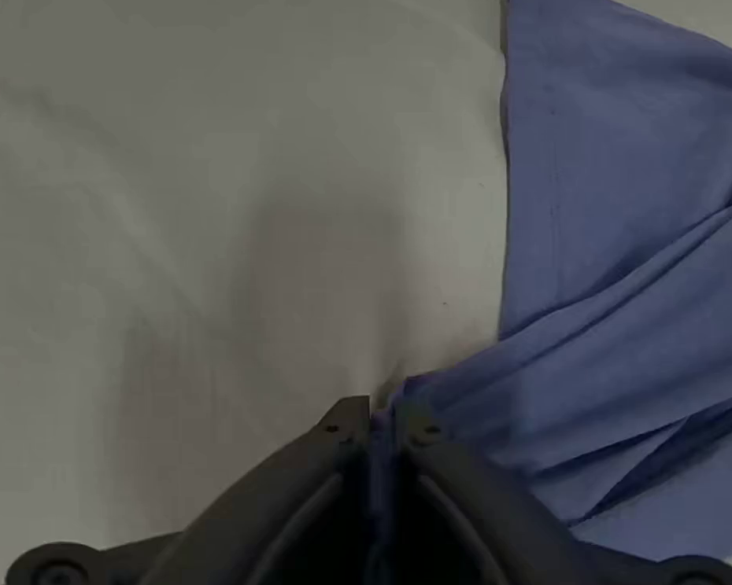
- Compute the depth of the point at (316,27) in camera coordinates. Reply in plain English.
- The z-distance from the camera to the point at (316,27) is 16.7 cm.
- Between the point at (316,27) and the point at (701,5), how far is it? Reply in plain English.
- Going straight from the point at (701,5) to the point at (316,27) covers 28.8 cm.
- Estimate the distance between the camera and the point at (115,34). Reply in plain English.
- Looking through the camera, the point at (115,34) is about 16.3 cm away.
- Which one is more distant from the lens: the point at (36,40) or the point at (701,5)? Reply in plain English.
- Depth comparison of the point at (36,40) and the point at (701,5): the farther is the point at (701,5).
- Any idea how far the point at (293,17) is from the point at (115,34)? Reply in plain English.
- The distance separating the point at (293,17) and the point at (115,34) is roughly 8.7 cm.
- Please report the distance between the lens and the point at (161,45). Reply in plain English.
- The camera is separated from the point at (161,45) by 16.0 cm.
